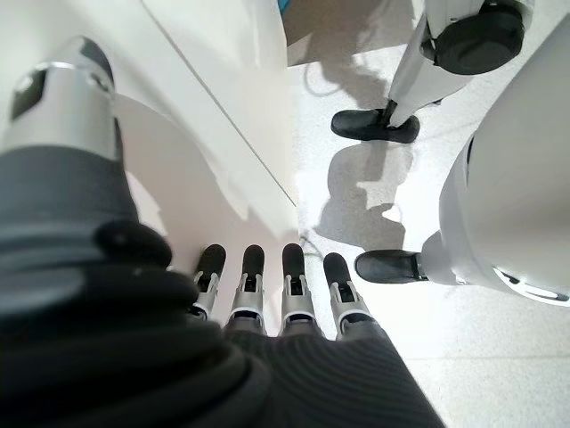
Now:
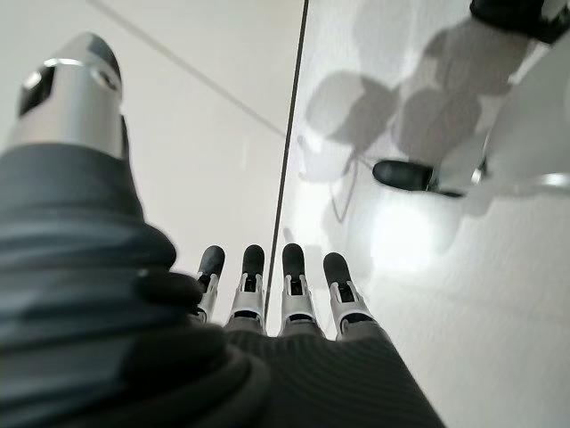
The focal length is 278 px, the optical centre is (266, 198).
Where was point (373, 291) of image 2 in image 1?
[443, 378]
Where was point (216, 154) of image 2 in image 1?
[260, 231]
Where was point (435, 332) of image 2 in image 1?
[529, 413]
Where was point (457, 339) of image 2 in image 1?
[555, 414]
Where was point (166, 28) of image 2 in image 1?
[212, 67]
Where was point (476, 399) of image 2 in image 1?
out of view
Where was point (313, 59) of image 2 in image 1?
[301, 127]
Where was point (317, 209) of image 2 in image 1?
hidden
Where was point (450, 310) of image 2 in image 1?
[536, 380]
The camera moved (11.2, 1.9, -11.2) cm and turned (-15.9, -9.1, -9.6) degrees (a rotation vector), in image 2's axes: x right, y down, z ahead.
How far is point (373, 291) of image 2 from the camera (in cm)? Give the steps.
Same point in image 1: (443, 378)
Lens distortion: too large to triangulate
Estimated depth: about 66.1 cm
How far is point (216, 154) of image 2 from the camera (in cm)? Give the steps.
Same point in image 1: (260, 231)
Lens distortion: small
Without the rotation = (260, 231) rotated by (15.9, 9.1, 9.6) degrees = (306, 156)
Shift in x = 306 - 216 = 90 px
Pixels from centre = 306 - 266 = 40 px
Depth = (focal length * move right - pixels from centre * move ahead) / shift = (278 * 11.2 - 40 * (-11.2)) / 90 = (3113.6 - (-448)) / 90 = 3561.6 / 90 = 39.6 cm
